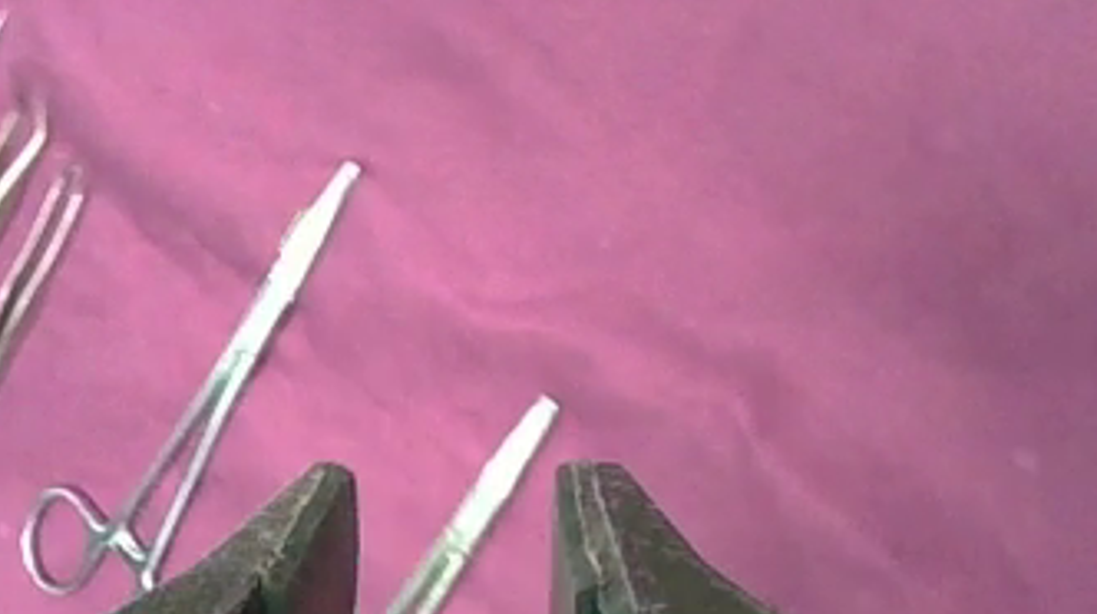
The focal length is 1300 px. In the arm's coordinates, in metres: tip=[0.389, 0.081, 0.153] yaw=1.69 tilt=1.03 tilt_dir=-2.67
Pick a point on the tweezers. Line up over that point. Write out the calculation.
Tweezers: at (44, 242)
Where the gripper would land: (789, 454)
Error right in the picture ≈ -0.214 m
Error up in the picture ≈ 0.056 m
Picture right, in the arm's axes = (cos(yaw), sin(yaw)) = (cos(1.69), sin(1.69)) = (-0.119, 0.993)
Picture up, in the arm's axes = (-sin(yaw), cos(yaw)) = (-0.993, -0.119)
Move = error right × picture right + error up × picture up = -0.214 × (-0.119, 0.993) + 0.056 × (-0.993, -0.119) = (-0.030, -0.219) m
Goal = tip + move = (0.389, 0.081) + (-0.030, -0.219) = (0.359, -0.138) m
Distance to move = √((-0.030)² + (-0.219)²) = 0.221 m
Lined up already (within 0.02 m)? 0.221 ≥ 0.02, so no
